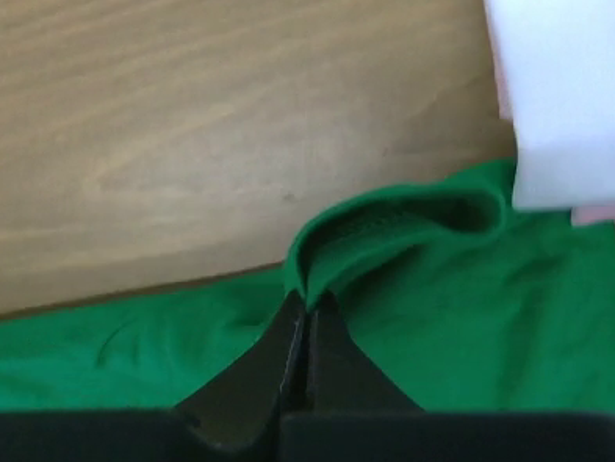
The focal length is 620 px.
<question>At what distance from the camera does the point at x=212, y=411 appear?</question>
<answer>about 0.080 metres</answer>
<question>Determine whether the point at x=296, y=50 or the point at x=132, y=389 is closer to the camera.</question>
<answer>the point at x=296, y=50</answer>
<question>Depth of the point at x=356, y=155 from the viewer?</question>
<answer>about 0.241 metres</answer>
